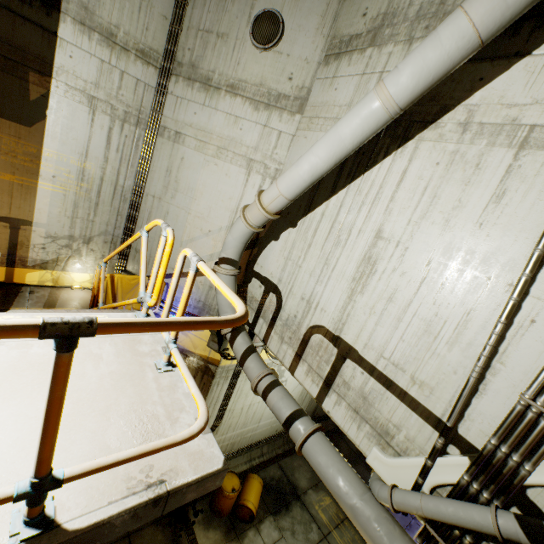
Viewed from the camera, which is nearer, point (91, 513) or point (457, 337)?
point (91, 513)

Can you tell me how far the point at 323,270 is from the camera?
17.9ft

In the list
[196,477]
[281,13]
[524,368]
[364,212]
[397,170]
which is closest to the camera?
[196,477]

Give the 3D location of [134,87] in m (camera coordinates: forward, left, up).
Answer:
(6.97, 3.52, 4.71)

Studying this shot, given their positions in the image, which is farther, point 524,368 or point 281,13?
point 281,13

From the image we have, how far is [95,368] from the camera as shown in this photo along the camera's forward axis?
2.68 metres

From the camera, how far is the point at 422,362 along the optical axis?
13.0 ft

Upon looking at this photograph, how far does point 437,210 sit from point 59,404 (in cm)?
466

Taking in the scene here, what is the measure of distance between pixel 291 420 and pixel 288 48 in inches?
312

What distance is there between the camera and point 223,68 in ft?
22.0

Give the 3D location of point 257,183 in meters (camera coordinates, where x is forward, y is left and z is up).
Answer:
(6.91, 0.36, 2.26)

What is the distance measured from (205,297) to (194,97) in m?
5.30

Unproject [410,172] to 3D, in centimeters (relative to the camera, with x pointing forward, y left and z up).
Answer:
(436, -223, 159)

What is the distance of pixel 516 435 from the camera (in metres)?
3.05

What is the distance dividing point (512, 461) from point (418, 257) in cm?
263

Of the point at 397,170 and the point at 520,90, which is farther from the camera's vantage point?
the point at 397,170

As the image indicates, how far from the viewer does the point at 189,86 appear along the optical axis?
7.00 m

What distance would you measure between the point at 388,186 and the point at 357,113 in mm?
1416

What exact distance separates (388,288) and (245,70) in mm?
6109

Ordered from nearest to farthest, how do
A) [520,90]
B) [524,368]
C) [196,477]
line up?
[196,477]
[524,368]
[520,90]

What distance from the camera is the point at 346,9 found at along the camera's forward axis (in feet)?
18.7

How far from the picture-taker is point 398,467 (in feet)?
13.0

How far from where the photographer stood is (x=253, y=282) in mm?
7098
